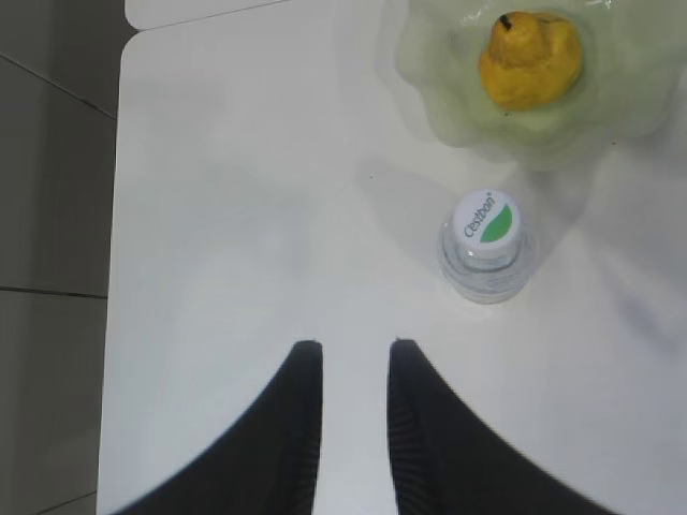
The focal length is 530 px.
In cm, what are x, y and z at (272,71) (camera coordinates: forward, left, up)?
(51.2, 7.0, 16.3)

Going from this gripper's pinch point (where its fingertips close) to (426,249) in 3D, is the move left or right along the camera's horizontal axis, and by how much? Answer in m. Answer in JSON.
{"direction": "right", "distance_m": 0.066}

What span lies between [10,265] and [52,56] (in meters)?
0.426

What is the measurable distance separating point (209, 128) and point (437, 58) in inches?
8.96

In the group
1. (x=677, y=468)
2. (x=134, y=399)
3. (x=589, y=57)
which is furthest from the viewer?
(x=134, y=399)

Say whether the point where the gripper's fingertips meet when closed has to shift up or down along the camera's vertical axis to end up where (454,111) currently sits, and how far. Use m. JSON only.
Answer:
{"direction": "up", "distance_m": 0.135}

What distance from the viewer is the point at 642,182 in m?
0.403

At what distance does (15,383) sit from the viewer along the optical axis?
0.904 metres

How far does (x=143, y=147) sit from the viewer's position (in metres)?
0.537

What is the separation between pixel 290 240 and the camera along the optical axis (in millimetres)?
473

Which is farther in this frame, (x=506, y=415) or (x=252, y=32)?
(x=252, y=32)

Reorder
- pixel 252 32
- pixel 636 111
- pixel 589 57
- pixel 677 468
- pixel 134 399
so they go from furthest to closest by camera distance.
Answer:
pixel 252 32 > pixel 134 399 > pixel 589 57 > pixel 636 111 > pixel 677 468

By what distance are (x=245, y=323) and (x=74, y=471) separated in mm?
779

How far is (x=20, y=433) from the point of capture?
0.906 m

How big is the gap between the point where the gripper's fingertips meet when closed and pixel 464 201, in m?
0.158

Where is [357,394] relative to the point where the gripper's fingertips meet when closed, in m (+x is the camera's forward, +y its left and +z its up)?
(0.310, -0.009, -0.094)

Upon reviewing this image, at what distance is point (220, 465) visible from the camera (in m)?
0.072

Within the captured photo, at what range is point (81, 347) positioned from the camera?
1053 mm

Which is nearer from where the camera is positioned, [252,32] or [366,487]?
[366,487]

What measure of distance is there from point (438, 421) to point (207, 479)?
0.036m

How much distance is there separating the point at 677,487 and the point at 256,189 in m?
0.399

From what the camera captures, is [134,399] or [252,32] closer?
[134,399]

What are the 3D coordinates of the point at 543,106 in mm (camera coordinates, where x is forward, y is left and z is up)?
(428, -161, 108)

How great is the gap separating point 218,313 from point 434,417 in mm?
416

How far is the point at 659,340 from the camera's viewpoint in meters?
0.380

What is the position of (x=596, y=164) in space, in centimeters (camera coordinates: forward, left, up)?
(41.4, -19.6, 5.9)

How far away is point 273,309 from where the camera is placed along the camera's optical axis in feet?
1.525
